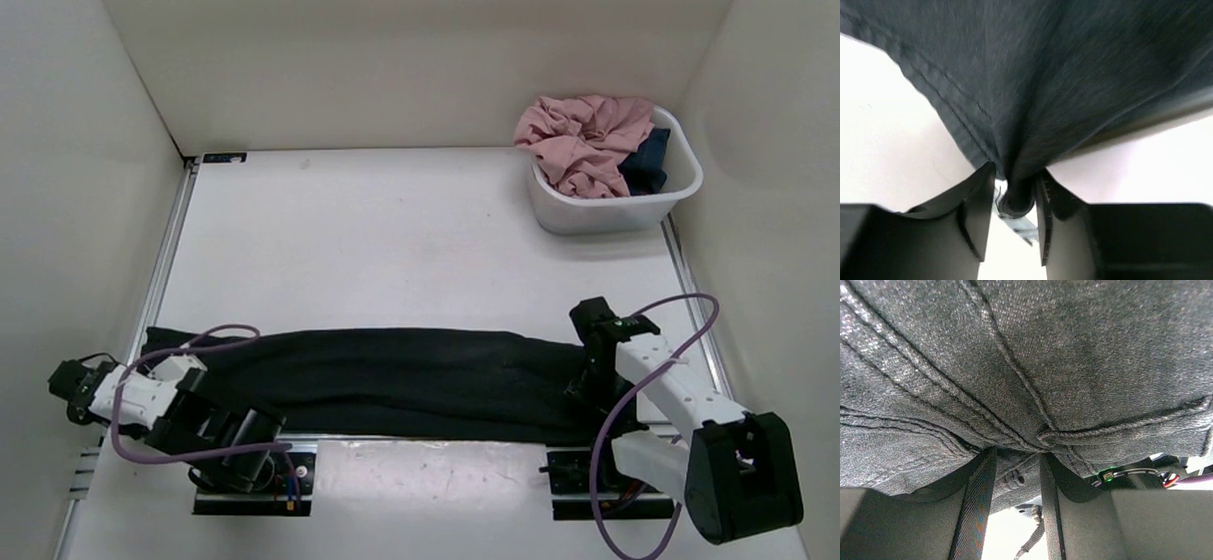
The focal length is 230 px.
Sideways move to line up with the trousers located at (1045, 76), please. Give it in m.
0.018 m to the right.
What is the remaining forward travel for the fingers to reach the trousers located at (1045, 76) (m)?
Approx. 0.025 m.
